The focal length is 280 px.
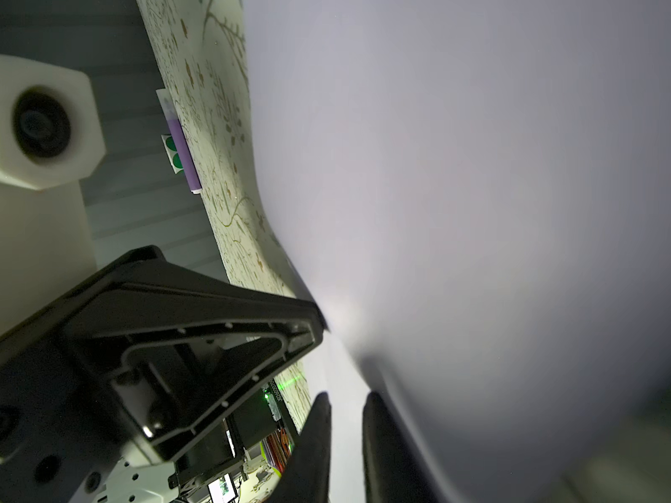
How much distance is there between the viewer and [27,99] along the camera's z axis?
82mm

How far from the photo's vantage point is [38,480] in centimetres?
8.8

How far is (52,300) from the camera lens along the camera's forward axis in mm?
111

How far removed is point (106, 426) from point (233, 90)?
0.124 metres

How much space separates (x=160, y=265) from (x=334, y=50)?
10.9 cm

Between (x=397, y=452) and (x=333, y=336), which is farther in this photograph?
(x=333, y=336)

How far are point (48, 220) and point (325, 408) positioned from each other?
0.368ft

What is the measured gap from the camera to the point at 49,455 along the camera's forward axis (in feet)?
0.299

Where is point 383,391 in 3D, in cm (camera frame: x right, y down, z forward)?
(1.4, 3.8, 8.3)

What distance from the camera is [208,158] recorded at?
257 mm

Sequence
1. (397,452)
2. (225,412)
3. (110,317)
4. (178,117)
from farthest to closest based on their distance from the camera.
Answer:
(178,117), (225,412), (110,317), (397,452)

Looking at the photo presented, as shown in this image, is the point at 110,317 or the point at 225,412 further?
the point at 225,412

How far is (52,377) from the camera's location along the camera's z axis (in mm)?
85

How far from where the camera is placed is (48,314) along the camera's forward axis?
0.100m

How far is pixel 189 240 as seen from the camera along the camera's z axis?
1.885 ft

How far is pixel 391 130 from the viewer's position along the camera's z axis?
0.142 feet

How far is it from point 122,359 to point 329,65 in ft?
0.321

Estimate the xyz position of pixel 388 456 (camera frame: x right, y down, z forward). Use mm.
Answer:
(13, 45, 67)

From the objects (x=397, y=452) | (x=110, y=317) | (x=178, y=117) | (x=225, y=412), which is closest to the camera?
(x=397, y=452)

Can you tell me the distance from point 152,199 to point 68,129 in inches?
19.20

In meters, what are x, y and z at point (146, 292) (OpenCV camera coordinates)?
(-0.068, 0.014, 0.107)

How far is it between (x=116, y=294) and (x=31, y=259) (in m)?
0.029

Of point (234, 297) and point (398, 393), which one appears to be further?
point (234, 297)
